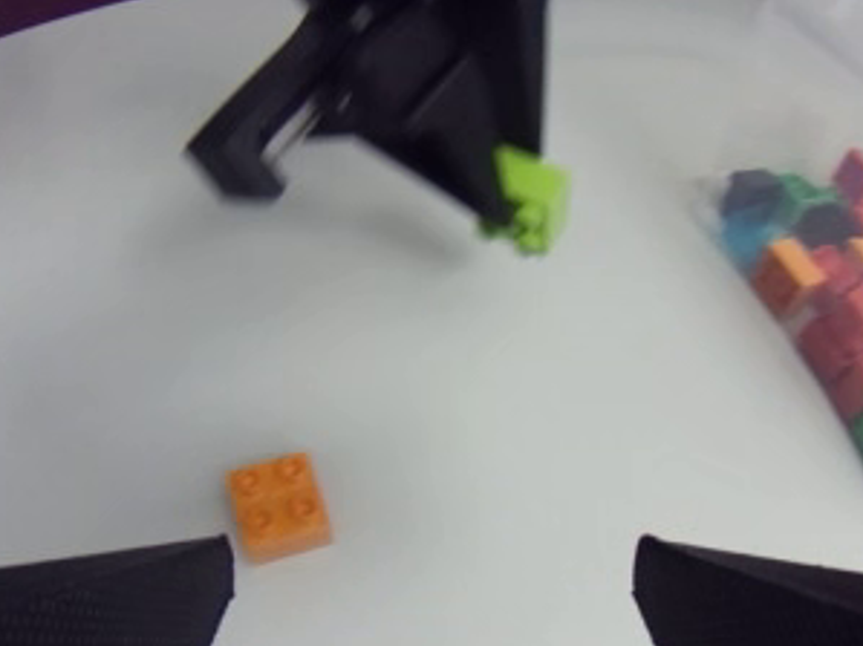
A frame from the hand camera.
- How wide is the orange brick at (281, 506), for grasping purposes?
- Around 3 cm across.
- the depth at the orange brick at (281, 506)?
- It's 23 cm away.
